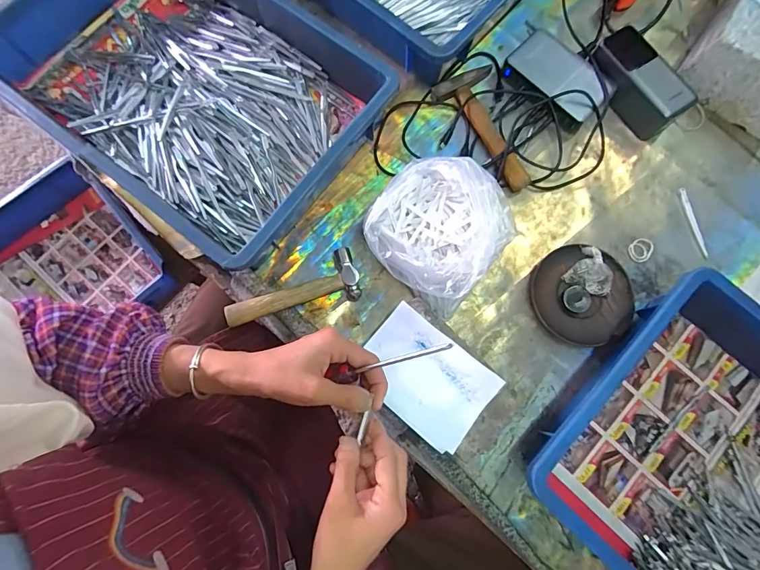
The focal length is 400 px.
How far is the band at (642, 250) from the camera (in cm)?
48.6
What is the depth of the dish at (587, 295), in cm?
46.7
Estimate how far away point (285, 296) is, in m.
0.448
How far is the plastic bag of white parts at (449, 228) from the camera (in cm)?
43.5
